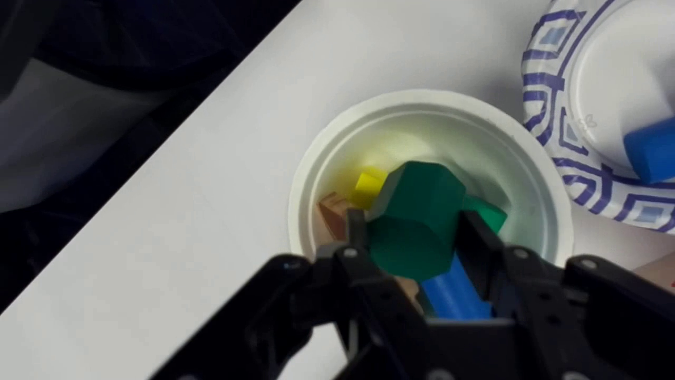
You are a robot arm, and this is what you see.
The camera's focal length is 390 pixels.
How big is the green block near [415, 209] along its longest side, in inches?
Best guess, 2.2 in.
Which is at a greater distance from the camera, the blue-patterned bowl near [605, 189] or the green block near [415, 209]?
The more distant is the blue-patterned bowl.
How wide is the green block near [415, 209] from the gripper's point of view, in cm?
The green block near [415, 209]: about 3.7 cm.
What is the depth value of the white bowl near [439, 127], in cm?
I'd estimate 22.1 cm.
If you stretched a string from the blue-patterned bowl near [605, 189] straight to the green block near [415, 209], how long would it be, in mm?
roughly 123 mm
